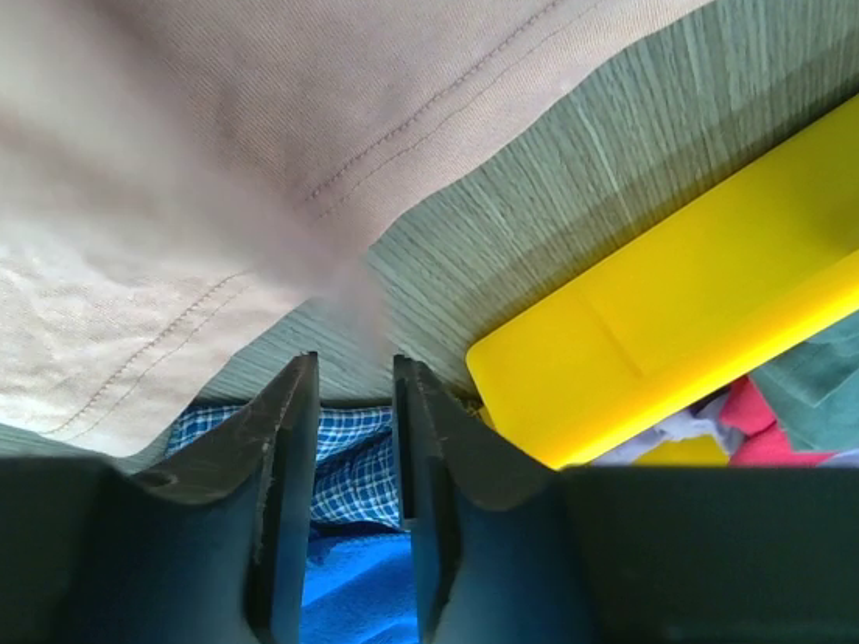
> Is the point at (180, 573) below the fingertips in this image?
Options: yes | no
yes
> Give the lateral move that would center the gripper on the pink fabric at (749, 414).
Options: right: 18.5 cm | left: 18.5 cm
right: 18.5 cm
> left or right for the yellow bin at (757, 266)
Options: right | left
right
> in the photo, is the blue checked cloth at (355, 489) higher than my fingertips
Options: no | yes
no
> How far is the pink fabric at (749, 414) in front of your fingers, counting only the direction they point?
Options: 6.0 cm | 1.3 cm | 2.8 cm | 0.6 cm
6.0 cm
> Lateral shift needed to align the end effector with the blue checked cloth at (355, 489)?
Left: 0.3 cm
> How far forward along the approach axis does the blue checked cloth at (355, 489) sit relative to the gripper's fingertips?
1.2 cm
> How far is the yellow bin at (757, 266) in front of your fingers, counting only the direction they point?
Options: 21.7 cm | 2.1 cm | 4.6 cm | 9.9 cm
4.6 cm
